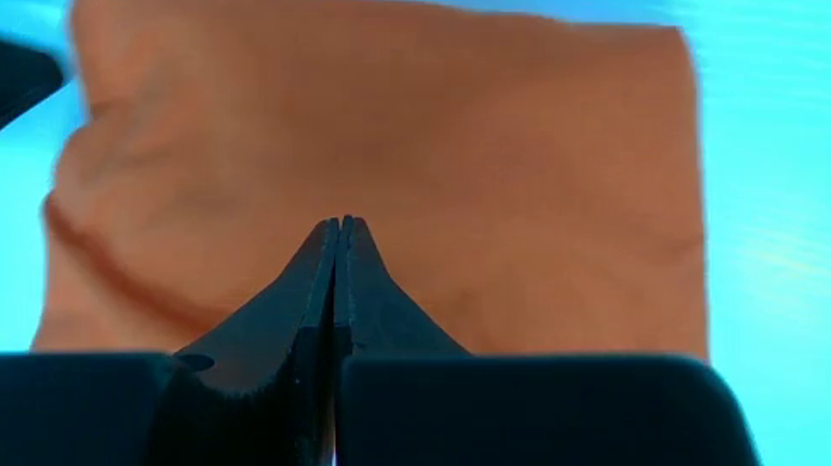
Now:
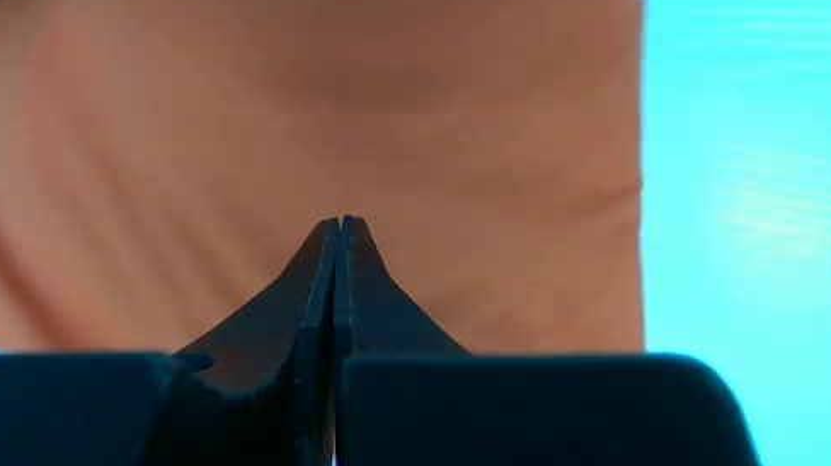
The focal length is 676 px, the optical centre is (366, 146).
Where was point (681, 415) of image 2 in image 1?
on the gripper
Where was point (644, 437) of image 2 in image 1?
on the gripper
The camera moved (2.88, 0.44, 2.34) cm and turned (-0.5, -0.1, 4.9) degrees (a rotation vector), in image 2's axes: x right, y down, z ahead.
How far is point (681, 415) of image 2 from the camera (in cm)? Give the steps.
Same point in image 1: it moves with the camera, so can't triangulate
Depth by eye ≈ 3.2 cm
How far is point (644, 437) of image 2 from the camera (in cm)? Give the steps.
Same point in image 1: it moves with the camera, so can't triangulate
Depth by eye ≈ 3.1 cm
